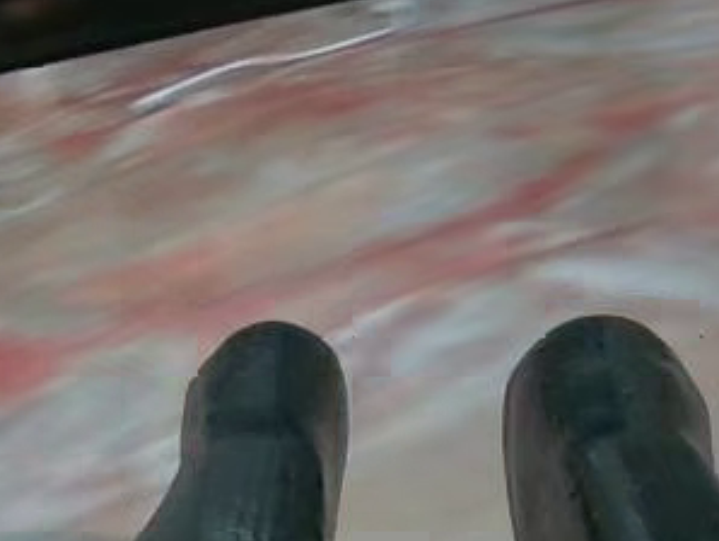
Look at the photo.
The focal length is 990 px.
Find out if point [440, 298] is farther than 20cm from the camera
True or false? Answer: True.
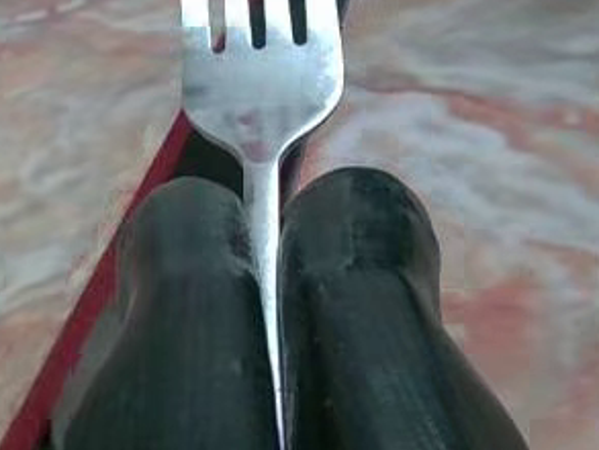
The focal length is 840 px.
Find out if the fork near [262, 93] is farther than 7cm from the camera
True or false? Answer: True.
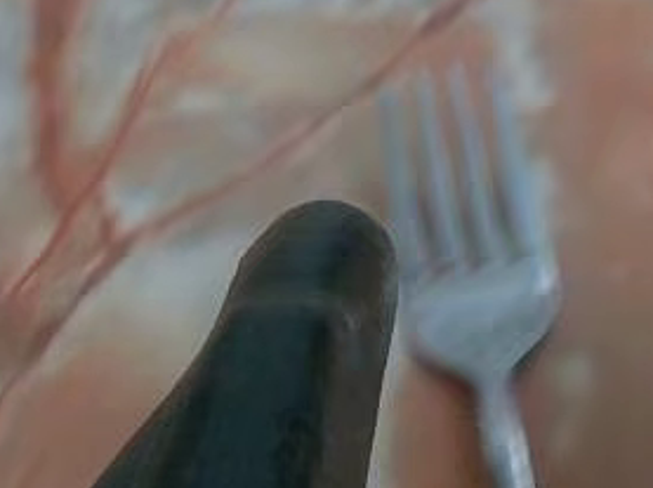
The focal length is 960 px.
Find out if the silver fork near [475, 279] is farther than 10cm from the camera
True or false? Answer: True.
